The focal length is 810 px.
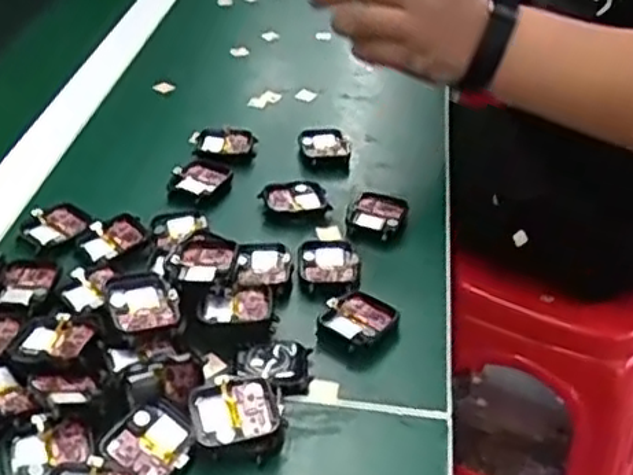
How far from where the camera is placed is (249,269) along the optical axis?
513mm

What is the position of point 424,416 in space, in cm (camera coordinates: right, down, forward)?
(5.7, 9.4, 42.9)

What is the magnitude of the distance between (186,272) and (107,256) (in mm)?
68

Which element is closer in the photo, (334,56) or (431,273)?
(431,273)

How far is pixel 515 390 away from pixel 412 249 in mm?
1003

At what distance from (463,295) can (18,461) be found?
707 millimetres

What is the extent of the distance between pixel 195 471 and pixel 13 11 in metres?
1.391

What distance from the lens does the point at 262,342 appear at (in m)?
0.454

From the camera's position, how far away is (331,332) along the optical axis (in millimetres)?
462

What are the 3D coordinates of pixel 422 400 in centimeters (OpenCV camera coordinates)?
(5.7, 8.8, 43.9)

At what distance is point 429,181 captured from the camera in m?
0.590

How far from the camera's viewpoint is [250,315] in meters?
0.458

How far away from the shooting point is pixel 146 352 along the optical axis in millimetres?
432

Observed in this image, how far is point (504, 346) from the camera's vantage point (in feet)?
3.314

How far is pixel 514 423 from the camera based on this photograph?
144.6 cm

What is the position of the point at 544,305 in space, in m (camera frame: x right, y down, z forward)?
(0.271, 0.081, 0.975)

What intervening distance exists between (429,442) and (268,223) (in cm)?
20.7

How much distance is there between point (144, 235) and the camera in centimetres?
52.4

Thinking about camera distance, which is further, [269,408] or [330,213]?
[330,213]

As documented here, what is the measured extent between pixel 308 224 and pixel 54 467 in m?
0.246

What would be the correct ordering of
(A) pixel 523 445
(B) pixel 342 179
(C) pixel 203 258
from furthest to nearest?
1. (A) pixel 523 445
2. (B) pixel 342 179
3. (C) pixel 203 258

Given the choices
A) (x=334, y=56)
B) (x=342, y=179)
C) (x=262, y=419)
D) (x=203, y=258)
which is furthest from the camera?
(x=334, y=56)

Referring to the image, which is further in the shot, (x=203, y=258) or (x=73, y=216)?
(x=73, y=216)
